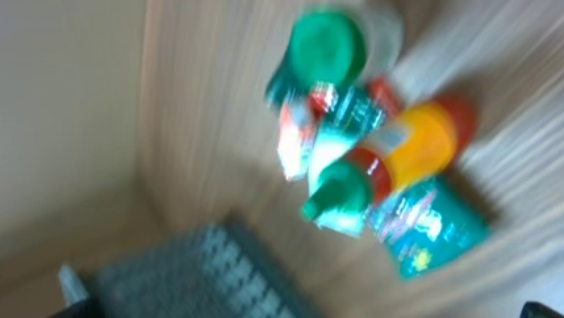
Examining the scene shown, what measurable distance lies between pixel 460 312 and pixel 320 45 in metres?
0.33

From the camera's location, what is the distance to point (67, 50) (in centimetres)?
70.5

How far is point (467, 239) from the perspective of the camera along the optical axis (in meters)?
0.38

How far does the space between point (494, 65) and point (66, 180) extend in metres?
0.91

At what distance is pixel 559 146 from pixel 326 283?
0.41m

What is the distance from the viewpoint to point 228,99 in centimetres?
64.8

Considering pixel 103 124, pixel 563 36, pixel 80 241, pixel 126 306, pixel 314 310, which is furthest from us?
pixel 80 241

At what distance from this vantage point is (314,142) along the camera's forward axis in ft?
1.57

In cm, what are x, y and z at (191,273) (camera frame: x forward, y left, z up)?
(68.4, 14.2, -18.2)

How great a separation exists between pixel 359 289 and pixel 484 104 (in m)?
0.33

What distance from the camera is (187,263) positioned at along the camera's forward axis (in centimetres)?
69.2

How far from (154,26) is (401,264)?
556mm

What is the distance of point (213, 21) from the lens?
0.60 metres

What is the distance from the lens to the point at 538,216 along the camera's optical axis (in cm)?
34.6

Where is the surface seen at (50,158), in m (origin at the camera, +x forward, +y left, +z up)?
(0.877, 0.458, 0.001)

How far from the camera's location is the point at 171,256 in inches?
27.27

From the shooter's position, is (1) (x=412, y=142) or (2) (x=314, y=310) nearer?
(1) (x=412, y=142)

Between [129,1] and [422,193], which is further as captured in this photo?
[129,1]

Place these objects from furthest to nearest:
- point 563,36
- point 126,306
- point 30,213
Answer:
point 30,213
point 126,306
point 563,36

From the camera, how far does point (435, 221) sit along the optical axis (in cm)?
40.3

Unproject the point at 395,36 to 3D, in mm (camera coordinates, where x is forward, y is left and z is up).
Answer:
(367, -99, 107)

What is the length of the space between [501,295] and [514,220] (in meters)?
0.09

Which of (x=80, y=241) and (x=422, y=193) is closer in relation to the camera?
(x=422, y=193)
